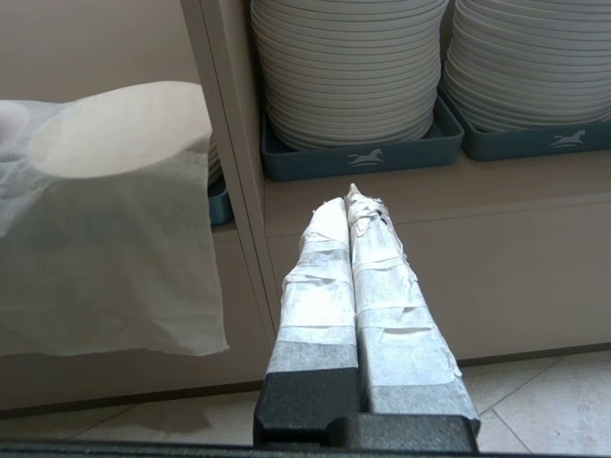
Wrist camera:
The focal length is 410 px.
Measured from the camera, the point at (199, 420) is 28.5 inches away.
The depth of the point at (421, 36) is 18.0 inches.
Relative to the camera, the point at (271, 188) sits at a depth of 20.7 inches.
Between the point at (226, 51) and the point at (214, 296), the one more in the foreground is the point at (226, 51).
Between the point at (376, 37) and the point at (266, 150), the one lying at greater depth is the point at (266, 150).
